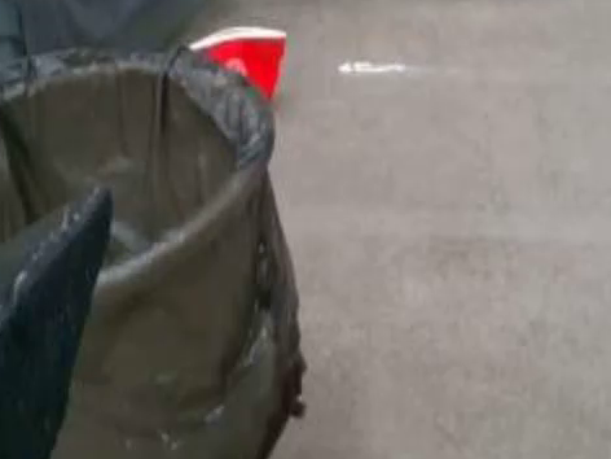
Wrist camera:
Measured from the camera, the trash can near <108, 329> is 0.301 m away.
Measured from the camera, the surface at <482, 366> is 0.584 m away.
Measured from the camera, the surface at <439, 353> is 0.600 m away.
